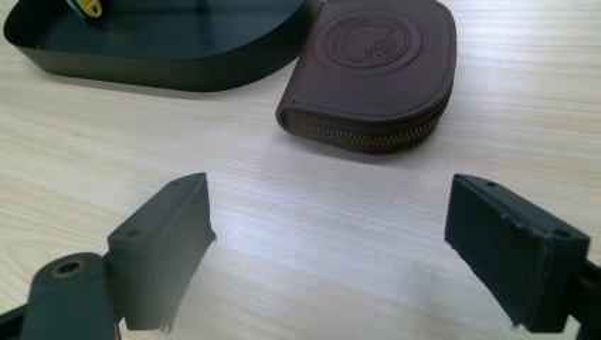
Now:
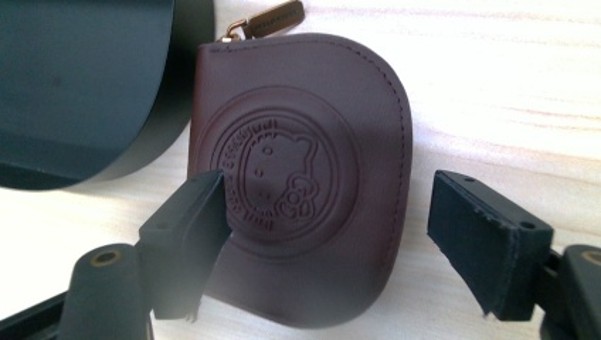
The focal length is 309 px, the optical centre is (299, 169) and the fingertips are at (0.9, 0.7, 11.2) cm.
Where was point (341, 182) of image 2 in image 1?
[411, 42]
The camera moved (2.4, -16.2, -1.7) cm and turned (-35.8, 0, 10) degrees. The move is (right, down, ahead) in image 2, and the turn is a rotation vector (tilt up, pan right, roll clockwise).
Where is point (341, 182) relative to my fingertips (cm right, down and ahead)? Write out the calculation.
Same point in image 1: (411, 42)
Lens distortion: small
Without the rotation = (411, 42) rotated by (35.8, 0, -10) degrees = (432, -372)
Shift in y = -372 - 182 = -554 px
Pixels from centre = -372 - 169 = -541 px
Depth = (focal length * move down - pixels from centre * move ahead) / shift = (309 * (-16.2) - (-541) * (-1.7)) / (-554) = (-5005.8 - 919.7) / (-554) = -5925.5 / (-554) = 10.7 cm
Right of the camera = (x - centre x) * depth / focal length = (341 - 299) * 10.7 / 309 = 1.5 cm
Down from the camera = (y - centre y) * depth / focal length = (182 - 169) * 10.7 / 309 = 0.5 cm
Offset = (right, down, depth) - fingertips = (1.5, 0.5, 10.7) - (0.9, 0.7, 11.2) = (0.6, -0.2, -0.5) cm
Between the fingers? yes
